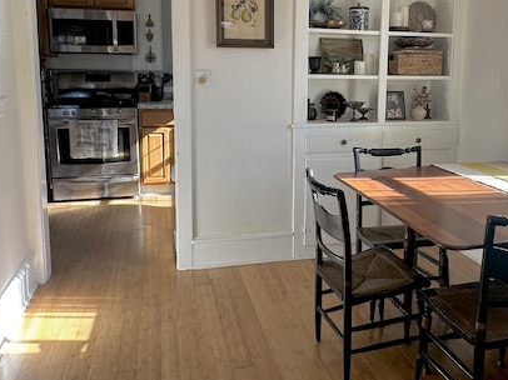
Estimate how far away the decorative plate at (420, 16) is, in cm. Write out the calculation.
Edges: (422, 1), (422, 31)
Actual size ≈ 22.8 cm
Size in the image = 31 - 1 = 30 px
Focal length ≈ 530 px
Distance from the camera = focal length · actual size / size in the image = 530 · 22.8 / 30 = 402.8 cm
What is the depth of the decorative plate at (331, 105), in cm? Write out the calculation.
Edges: (335, 91), (335, 120)
Actual size ≈ 20.8 cm
Size in the image = 120 - 91 = 29 px
Distance from the camera = focal length · actual size / size in the image = 530 · 20.8 / 29 = 380.1 cm
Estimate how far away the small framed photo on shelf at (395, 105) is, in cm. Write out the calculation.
Edges: (395, 90), (395, 120)
Actual size ≈ 22.3 cm
Size in the image = 120 - 90 = 30 px
Distance from the camera = focal length · actual size / size in the image = 530 · 22.3 / 30 = 394.0 cm
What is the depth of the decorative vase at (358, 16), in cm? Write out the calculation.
Edges: (358, 3), (358, 30)
Actual size ≈ 19.0 cm
Size in the image = 30 - 3 = 27 px
Distance from the camera = focal length · actual size / size in the image = 530 · 19.0 / 27 = 373.0 cm
